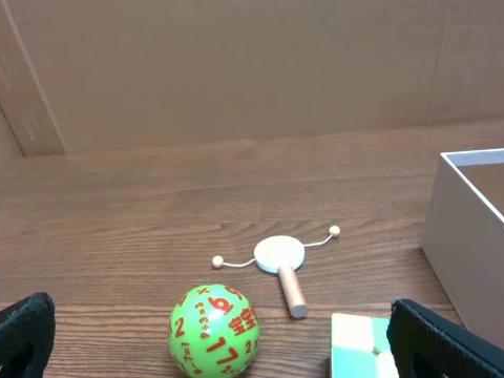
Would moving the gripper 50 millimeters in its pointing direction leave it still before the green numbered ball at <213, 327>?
yes

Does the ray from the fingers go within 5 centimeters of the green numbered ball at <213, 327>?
no

